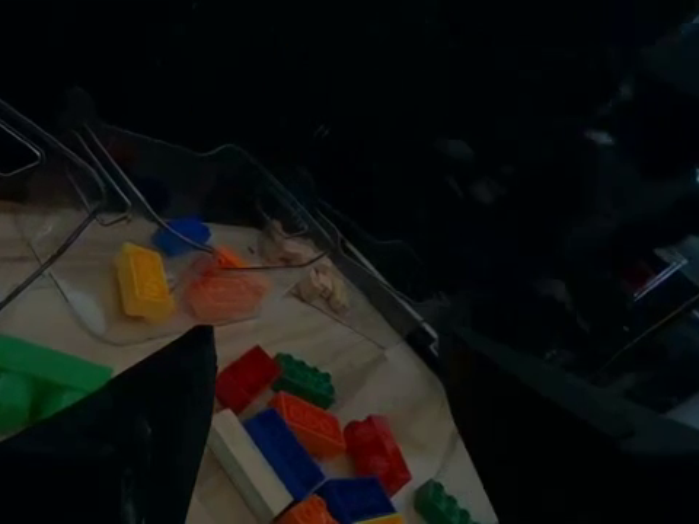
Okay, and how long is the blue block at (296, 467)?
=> Measured along its longest side, the blue block at (296, 467) is about 2.6 inches.
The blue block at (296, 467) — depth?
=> The camera is separated from the blue block at (296, 467) by 13.2 inches.
